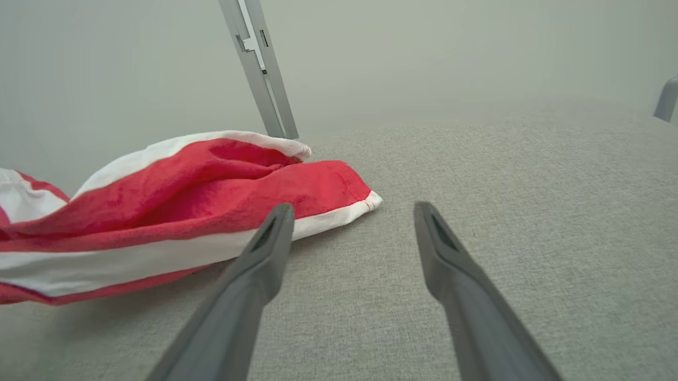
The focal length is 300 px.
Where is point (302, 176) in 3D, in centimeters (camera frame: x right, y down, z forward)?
(-2.8, -1.1, 23.6)

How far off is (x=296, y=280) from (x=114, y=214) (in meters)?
0.128

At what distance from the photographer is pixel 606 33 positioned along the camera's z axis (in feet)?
2.085

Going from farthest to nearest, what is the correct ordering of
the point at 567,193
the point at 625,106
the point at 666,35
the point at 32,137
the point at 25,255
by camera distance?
the point at 32,137, the point at 666,35, the point at 625,106, the point at 567,193, the point at 25,255

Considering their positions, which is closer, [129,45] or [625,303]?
[625,303]

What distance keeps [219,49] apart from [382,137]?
1.599ft

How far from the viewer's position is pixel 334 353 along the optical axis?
0.182 m

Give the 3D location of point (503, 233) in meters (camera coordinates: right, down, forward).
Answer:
(0.126, 0.033, 0.227)

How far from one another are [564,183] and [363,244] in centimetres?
18.8

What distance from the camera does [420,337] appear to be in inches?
7.09

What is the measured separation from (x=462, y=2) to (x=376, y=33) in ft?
0.610

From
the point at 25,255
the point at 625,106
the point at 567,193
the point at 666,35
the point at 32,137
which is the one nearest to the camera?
the point at 25,255

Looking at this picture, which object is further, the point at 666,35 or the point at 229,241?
the point at 666,35

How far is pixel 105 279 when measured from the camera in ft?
0.629

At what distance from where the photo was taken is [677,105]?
0.705 metres

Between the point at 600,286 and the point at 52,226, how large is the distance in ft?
1.104

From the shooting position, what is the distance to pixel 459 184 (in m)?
0.284

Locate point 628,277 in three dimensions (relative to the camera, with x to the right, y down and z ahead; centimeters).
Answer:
(18.3, 5.5, 18.2)

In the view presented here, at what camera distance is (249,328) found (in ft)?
0.235

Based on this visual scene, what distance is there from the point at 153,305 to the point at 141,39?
26.51 inches

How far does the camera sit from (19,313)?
0.258m

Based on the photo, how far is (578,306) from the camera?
0.575ft
